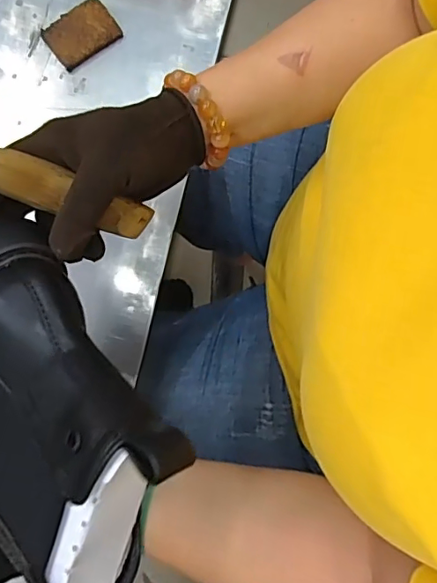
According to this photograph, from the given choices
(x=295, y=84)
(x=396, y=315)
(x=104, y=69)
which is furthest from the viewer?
(x=104, y=69)

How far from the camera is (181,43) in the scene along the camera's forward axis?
474mm

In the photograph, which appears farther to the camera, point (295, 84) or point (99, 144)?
point (295, 84)

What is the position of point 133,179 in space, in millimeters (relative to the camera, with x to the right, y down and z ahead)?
(-48, -64, 285)

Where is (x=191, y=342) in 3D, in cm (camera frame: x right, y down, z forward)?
(-2.9, 4.1, 53.9)

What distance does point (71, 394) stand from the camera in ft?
0.72

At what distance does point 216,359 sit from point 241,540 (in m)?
0.18

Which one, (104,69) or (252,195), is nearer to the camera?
(104,69)

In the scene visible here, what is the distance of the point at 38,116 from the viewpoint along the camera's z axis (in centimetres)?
46.1

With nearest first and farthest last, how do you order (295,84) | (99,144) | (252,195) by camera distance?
(99,144)
(295,84)
(252,195)

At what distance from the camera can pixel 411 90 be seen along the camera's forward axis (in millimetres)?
223

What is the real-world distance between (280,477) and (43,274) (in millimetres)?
223

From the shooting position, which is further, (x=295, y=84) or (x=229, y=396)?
(x=229, y=396)

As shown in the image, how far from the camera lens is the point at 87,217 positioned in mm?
279

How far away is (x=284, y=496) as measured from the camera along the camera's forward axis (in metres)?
0.38

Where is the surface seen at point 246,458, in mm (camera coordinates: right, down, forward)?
(21, 135, 514)

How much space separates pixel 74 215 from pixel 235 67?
13.7 cm

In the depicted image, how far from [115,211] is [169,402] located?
24.9 cm

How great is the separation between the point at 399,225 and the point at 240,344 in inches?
12.31

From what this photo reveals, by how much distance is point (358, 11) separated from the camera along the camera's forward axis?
0.988ft

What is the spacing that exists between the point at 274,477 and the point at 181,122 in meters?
0.24

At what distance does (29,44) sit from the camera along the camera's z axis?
455mm

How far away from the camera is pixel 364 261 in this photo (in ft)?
0.78
